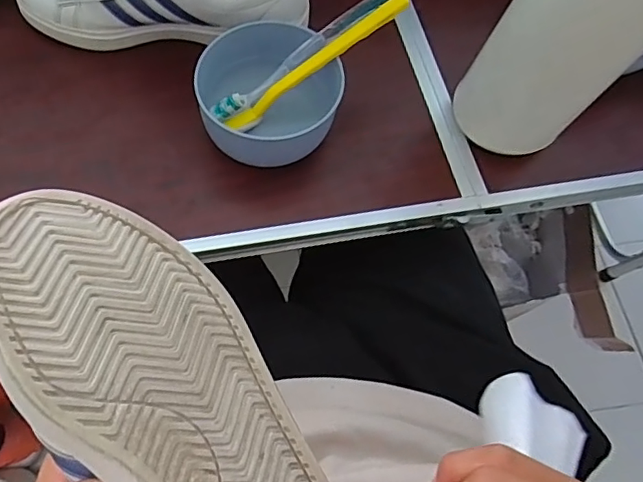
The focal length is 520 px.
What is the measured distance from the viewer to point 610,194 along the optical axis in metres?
0.457

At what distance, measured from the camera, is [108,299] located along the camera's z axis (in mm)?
212

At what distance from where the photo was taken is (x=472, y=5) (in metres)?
0.483

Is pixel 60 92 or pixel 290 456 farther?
pixel 60 92

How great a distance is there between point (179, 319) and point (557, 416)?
0.211 meters

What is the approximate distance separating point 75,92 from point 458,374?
382 millimetres

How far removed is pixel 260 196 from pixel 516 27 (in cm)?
20.8

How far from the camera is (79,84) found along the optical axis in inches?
16.58

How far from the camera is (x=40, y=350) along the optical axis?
18.8 cm

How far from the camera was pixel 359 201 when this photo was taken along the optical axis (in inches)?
16.35

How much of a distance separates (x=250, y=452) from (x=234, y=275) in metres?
0.299

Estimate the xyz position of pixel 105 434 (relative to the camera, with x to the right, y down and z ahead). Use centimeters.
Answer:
(-8.4, 7.5, 19.0)

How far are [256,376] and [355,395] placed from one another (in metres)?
0.153

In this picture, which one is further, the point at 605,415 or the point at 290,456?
the point at 605,415

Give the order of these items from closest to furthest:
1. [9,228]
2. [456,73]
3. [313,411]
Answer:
[9,228], [313,411], [456,73]

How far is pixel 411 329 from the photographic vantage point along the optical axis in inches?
16.62

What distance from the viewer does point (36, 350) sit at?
0.612 ft

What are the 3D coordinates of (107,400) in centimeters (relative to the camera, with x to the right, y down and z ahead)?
(-8.6, 6.4, 19.6)

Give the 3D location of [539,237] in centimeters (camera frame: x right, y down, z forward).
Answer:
(32.2, -0.6, 87.5)

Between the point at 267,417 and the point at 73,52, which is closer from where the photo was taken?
the point at 267,417

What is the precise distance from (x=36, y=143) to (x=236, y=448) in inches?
12.53

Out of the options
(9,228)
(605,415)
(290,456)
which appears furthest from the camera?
(605,415)

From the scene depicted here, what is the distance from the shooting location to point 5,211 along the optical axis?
21.2cm
